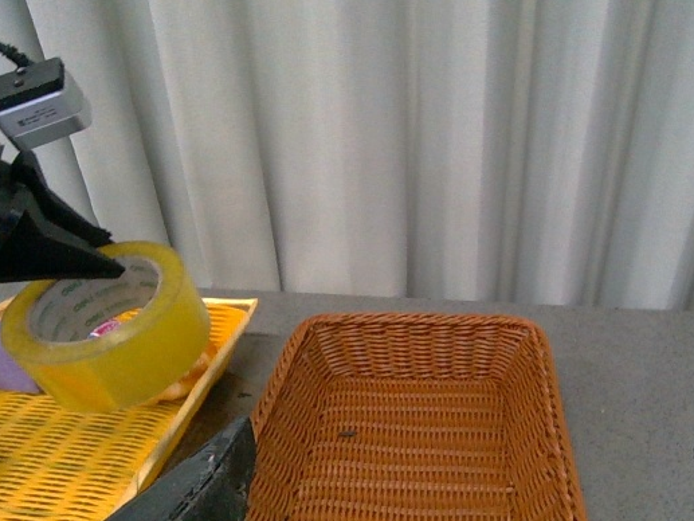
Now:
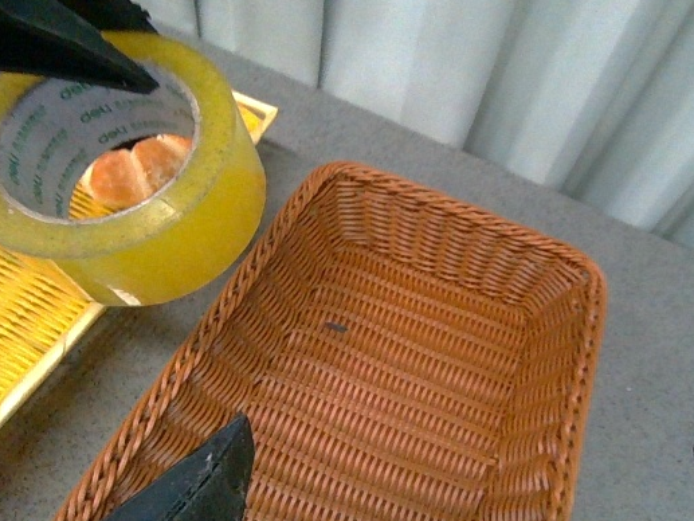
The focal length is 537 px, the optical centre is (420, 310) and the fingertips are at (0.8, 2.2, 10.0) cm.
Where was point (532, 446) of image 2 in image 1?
[536, 468]
